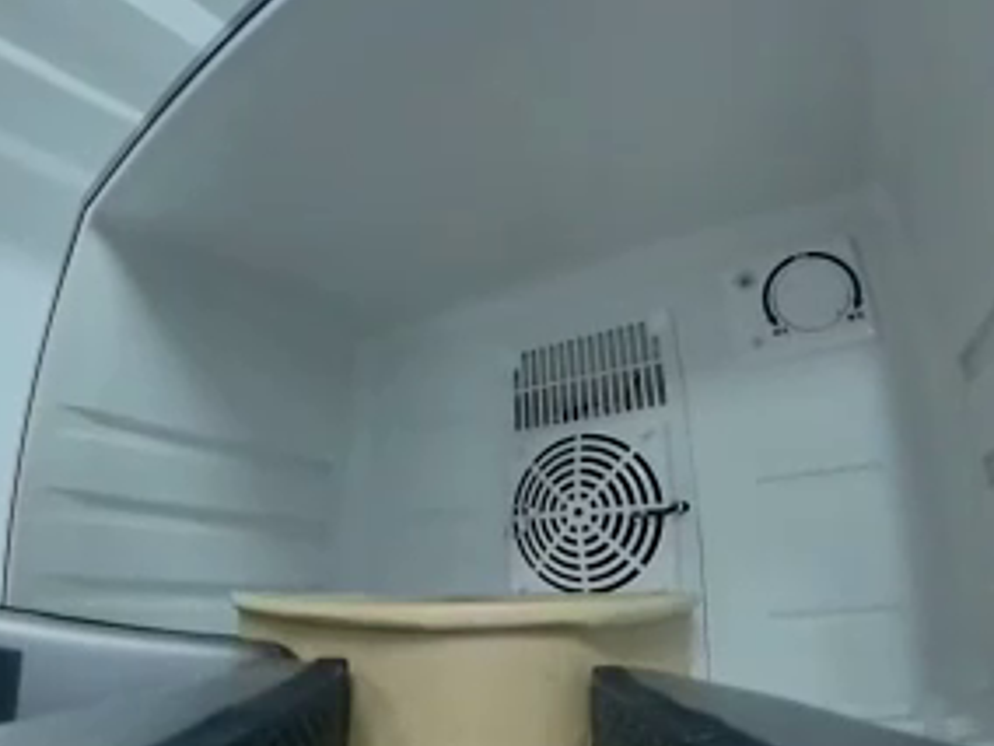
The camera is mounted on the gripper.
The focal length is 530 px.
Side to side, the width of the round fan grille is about 82 millimeters.
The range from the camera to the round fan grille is 265 millimeters.
